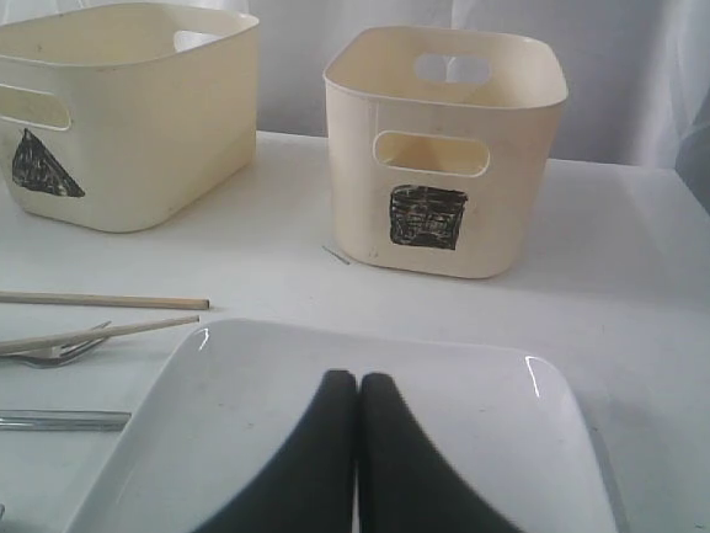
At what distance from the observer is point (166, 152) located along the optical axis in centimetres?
51.8

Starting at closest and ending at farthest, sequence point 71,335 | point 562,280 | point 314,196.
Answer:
point 71,335 → point 562,280 → point 314,196

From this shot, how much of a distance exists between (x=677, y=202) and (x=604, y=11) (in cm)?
25.5

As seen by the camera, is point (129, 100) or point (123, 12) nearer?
point (129, 100)

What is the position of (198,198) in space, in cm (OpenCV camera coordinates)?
(-15.5, -6.7, 60.0)

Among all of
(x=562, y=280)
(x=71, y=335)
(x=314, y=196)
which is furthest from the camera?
(x=314, y=196)

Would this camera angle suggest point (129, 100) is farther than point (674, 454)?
Yes

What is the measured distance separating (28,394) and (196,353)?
0.097 meters

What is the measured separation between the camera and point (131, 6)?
25.07 inches

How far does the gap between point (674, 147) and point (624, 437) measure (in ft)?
1.848

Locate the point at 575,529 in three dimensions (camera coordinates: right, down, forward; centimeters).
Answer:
(10.6, 12.7, 29.9)

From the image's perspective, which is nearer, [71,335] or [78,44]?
[71,335]

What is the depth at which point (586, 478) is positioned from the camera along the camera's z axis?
1.055 feet

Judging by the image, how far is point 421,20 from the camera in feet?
2.449

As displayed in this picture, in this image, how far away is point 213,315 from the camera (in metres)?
0.438

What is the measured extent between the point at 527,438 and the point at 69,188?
1.333 ft

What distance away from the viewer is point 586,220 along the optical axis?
1.924ft

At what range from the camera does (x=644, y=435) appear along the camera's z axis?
13.97 inches

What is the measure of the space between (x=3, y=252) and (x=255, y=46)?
0.300 metres

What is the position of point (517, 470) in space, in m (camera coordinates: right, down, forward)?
(0.086, 0.109, 0.327)

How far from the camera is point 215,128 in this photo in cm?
58.2

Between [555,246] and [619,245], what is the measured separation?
0.059 metres

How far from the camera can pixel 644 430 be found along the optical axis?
358 millimetres
